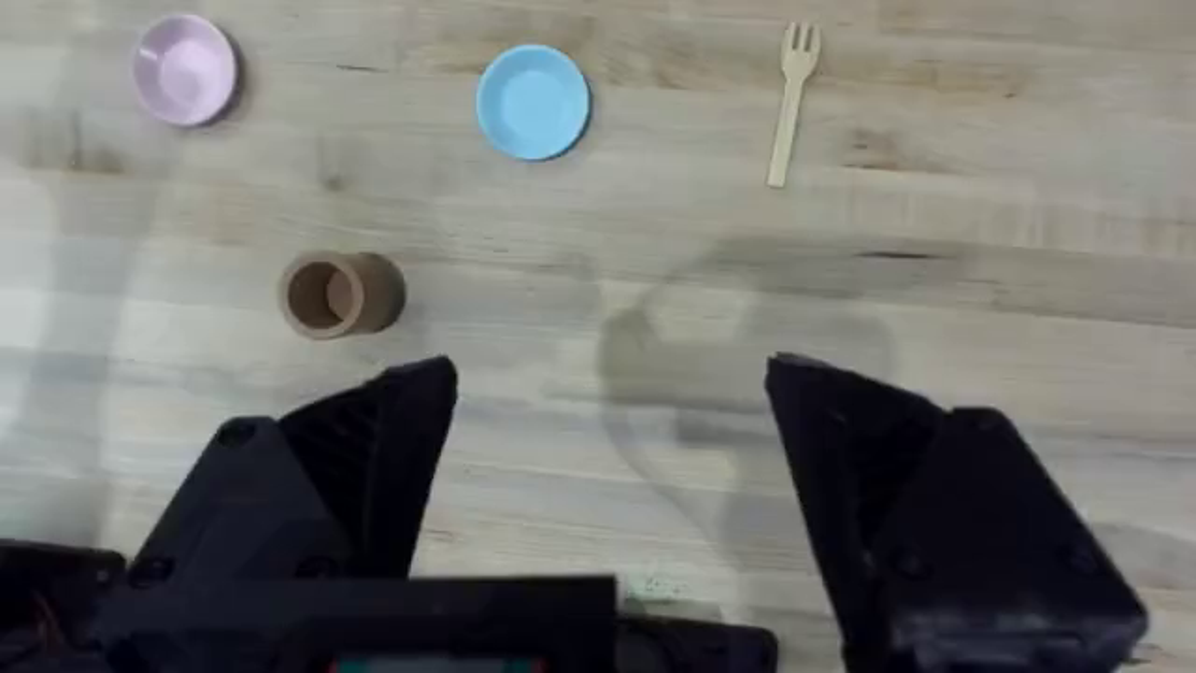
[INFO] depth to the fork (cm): 47.0
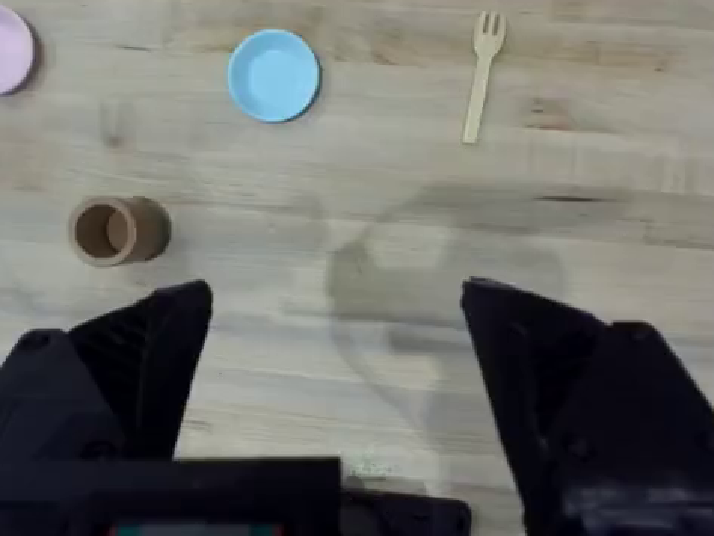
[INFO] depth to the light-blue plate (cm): 48.2
